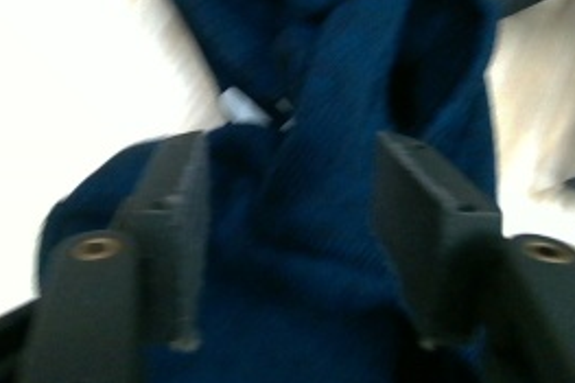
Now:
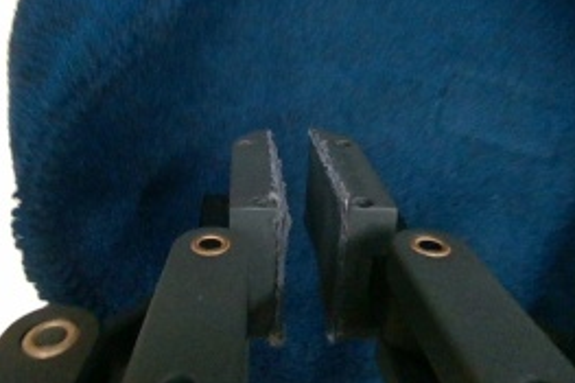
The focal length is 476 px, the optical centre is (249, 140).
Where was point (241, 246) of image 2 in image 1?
on the gripper
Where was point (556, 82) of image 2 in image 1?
hidden
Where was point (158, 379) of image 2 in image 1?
on the gripper
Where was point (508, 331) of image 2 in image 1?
on the gripper
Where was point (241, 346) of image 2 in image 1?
on the gripper
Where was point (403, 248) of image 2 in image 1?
on the gripper
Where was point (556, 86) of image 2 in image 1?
hidden
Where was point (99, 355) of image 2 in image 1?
on the gripper
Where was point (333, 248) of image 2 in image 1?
on the gripper
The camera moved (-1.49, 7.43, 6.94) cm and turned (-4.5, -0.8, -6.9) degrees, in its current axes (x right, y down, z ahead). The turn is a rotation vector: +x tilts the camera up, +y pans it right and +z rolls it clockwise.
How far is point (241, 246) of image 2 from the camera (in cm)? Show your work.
In image 1: it moves with the camera, so can't triangulate
Estimated depth ≈ 7.0 cm
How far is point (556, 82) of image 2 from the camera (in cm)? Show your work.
In image 1: hidden, so can't triangulate
Estimated depth ≈ 13.1 cm
